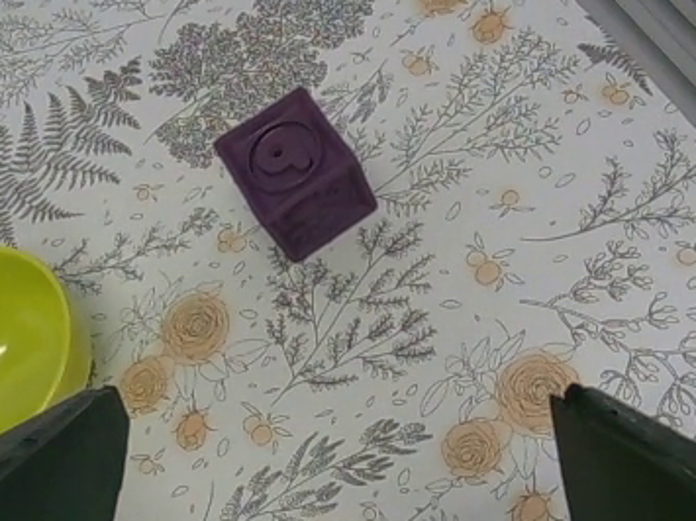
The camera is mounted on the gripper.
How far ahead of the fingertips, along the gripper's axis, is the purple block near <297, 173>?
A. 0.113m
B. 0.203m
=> B
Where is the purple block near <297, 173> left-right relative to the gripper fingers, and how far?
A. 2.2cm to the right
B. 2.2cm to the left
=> B
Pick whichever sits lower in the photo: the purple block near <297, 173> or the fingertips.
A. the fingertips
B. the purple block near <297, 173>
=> A
